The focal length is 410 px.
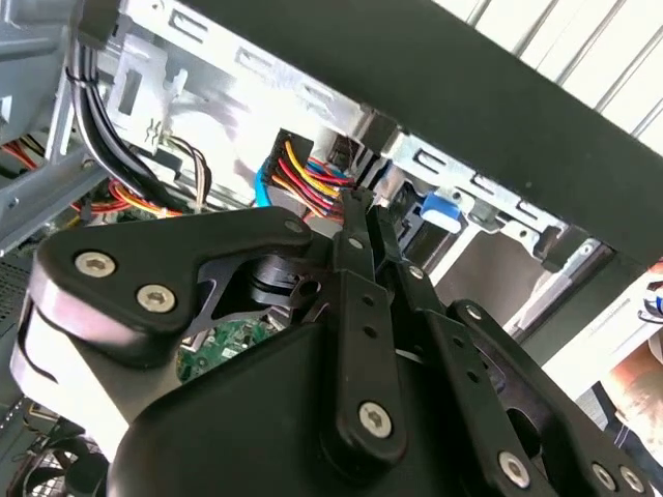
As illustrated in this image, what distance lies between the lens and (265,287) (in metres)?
0.110

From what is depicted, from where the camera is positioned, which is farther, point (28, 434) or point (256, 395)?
point (28, 434)

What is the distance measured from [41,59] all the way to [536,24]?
1.040 feet

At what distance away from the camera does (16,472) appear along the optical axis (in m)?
0.321

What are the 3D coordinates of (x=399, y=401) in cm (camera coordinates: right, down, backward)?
(1.2, 2.7, -7.0)

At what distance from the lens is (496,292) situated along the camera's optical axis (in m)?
0.223

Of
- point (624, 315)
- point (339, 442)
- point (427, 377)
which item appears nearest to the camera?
point (339, 442)

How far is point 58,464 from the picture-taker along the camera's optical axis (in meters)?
0.348

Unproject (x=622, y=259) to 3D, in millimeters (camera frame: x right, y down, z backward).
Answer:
(117, 5, -163)

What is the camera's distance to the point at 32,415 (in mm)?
351

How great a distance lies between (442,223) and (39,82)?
25.5 centimetres

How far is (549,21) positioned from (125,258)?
317mm

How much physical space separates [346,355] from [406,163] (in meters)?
0.092

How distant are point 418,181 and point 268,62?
0.076m

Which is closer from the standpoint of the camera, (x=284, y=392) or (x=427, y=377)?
(x=284, y=392)

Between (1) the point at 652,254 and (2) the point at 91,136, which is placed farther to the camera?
(2) the point at 91,136

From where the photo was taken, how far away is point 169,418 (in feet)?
0.187

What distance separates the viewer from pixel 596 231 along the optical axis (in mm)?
156

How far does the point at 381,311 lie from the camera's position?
0.302 ft

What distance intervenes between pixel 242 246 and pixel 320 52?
0.070 metres

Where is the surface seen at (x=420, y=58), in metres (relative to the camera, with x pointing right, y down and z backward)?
(0.028, -0.059, -0.127)

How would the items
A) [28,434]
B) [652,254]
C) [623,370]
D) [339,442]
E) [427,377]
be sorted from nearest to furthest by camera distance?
[339,442] → [427,377] → [652,254] → [28,434] → [623,370]

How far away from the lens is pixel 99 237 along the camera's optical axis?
0.076 m
